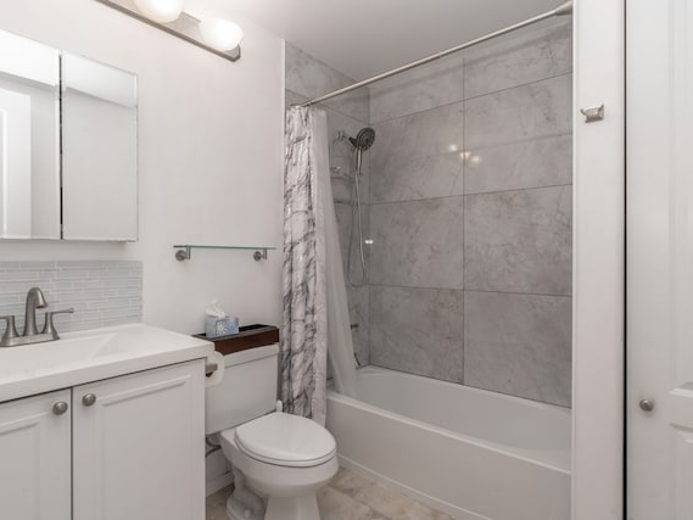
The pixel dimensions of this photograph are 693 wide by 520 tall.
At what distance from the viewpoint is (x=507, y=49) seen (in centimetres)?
220

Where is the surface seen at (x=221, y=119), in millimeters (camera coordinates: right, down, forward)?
(-648, -727, 1975)

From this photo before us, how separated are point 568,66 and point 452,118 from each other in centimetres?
69

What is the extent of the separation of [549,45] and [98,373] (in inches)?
101

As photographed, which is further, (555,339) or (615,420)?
(555,339)

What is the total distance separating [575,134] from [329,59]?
1814 mm

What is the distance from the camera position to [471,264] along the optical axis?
2.36 metres

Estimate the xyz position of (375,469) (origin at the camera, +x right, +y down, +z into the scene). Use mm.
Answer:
(158, 1116, 1995)

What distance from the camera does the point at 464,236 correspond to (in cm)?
239

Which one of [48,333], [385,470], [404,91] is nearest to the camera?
[48,333]

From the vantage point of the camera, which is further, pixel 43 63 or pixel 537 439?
pixel 537 439

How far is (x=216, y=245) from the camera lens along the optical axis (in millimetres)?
1949

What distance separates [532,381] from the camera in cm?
214

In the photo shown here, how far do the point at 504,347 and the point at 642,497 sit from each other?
3.77 feet

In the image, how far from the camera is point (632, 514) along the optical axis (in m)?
1.12

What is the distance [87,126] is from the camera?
5.08ft

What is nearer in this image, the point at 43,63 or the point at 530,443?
the point at 43,63

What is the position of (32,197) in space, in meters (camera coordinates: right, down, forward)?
(-1.16, -0.23, 1.44)

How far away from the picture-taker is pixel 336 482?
1.99m

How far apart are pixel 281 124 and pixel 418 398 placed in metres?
1.98

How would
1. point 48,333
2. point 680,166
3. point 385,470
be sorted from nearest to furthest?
point 680,166 → point 48,333 → point 385,470

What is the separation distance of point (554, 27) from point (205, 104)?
193 cm

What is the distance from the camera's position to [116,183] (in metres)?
1.61
